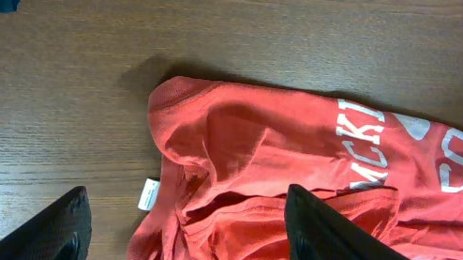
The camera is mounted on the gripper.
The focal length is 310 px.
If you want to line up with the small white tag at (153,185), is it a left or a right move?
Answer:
Should be left.
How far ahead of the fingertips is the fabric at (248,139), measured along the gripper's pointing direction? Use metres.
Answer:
I'd say 0.13 metres.
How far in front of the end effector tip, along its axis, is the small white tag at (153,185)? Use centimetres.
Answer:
The small white tag at (153,185) is 14 centimetres ahead.
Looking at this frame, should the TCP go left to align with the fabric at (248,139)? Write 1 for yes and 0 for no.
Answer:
0
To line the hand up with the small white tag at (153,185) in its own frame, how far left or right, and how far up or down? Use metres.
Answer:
To line the gripper up with the small white tag at (153,185) in its own frame, it should move 0.03 metres to the left and 0.12 metres down.
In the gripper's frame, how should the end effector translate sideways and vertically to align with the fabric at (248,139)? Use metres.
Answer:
To center the fabric at (248,139) on the tool axis, the gripper moves 0.05 metres to the right and 0.06 metres down.
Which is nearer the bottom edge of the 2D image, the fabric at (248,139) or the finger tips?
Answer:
The finger tips are nearer the bottom of the 2D image than the fabric at (248,139).
